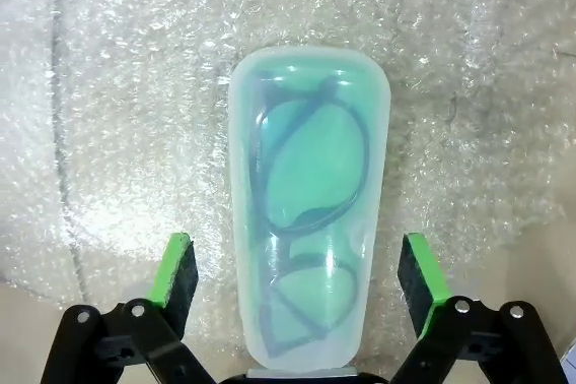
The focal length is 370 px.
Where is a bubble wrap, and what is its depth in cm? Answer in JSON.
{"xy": [132, 13], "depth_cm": 13.9}
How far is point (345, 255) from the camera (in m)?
0.155
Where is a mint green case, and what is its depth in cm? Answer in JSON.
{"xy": [309, 107], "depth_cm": 13.7}
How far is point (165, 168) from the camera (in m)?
0.162
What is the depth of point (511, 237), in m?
0.124
